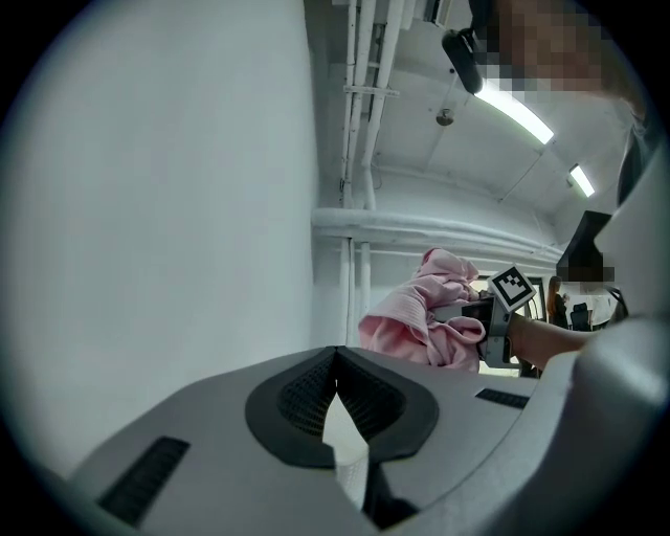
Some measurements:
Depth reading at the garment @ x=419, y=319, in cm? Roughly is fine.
roughly 18cm
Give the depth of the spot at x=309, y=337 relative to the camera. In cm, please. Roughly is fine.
roughly 134cm
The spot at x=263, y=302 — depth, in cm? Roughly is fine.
roughly 50cm
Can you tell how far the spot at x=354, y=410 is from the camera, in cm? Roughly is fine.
roughly 8cm
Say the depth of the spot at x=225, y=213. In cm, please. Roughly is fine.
roughly 29cm
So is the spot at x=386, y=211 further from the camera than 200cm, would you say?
no
